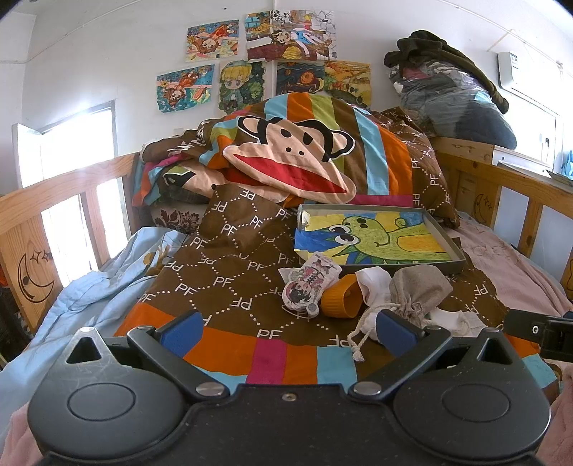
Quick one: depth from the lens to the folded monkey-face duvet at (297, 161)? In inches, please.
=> 27 inches
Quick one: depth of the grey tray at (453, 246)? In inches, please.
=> 21 inches
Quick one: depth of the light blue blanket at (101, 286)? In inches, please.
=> 17 inches
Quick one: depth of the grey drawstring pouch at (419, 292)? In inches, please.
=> 14 inches
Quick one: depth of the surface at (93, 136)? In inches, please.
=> 60 inches
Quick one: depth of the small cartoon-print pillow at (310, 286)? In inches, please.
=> 16 inches
